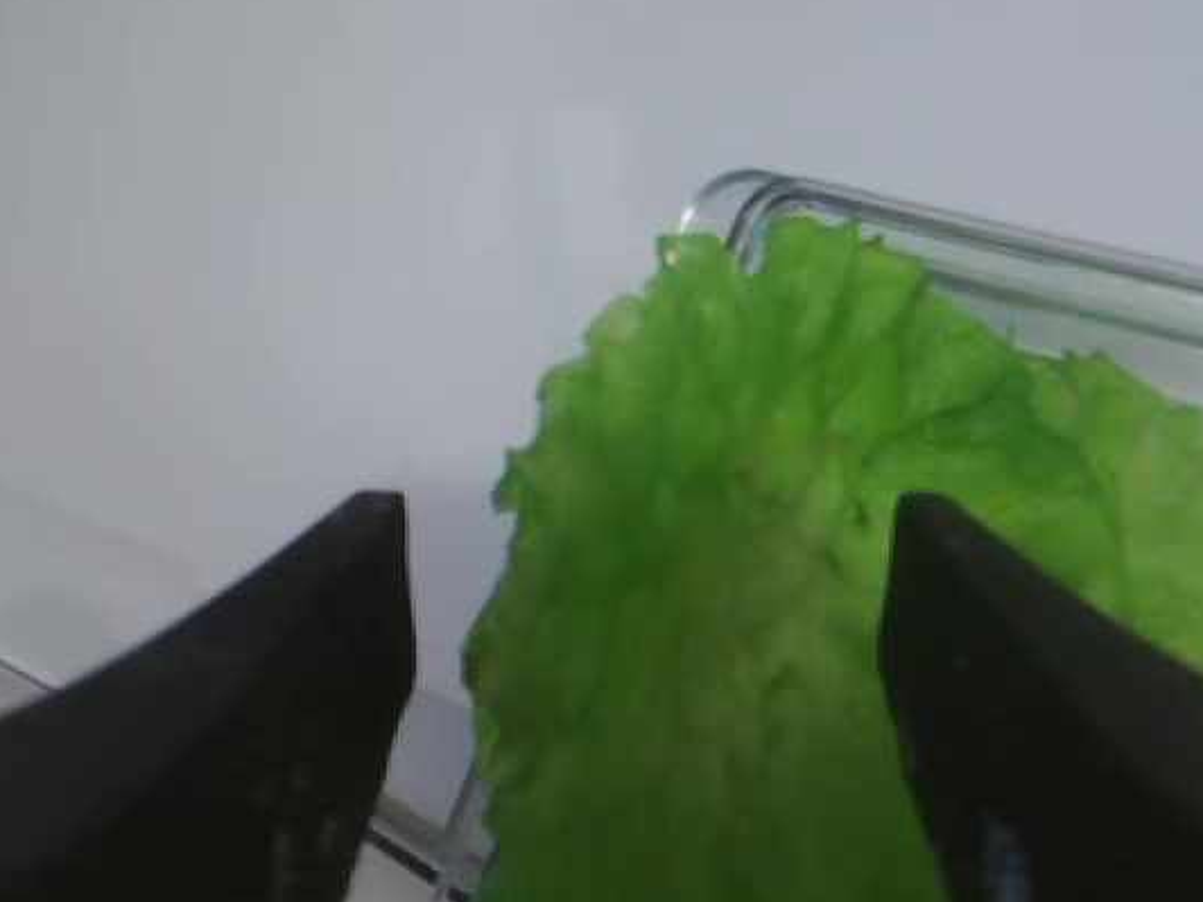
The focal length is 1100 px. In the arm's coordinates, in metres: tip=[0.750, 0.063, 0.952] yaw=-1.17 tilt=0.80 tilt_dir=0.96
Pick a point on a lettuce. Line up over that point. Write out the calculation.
Lettuce: at (686, 742)
Spot straight below the gripper: (784, 593)
Offset right in the image ≈ -0.010 m
Offset up in the image ≈ -0.019 m
Image right, in the arm's axes = (cos(yaw), sin(yaw)) = (cos(-1.17), sin(-1.17)) = (0.390, -0.921)
Image up, in the arm's axes = (-sin(yaw), cos(yaw)) = (0.921, 0.390)
Move = offset right · image right + offset up · image up = -0.010 · (0.390, -0.921) + (-0.019) · (0.921, 0.390) = (-0.021, 0.002) m
Goal = tip + move = (0.750, 0.063) + (-0.021, 0.002) = (0.729, 0.065) m
Distance to move = √((-0.021)² + 0.002²) = 0.021 m
Already lined up (within 0.02 m)? 0.021 ≥ 0.02, so no
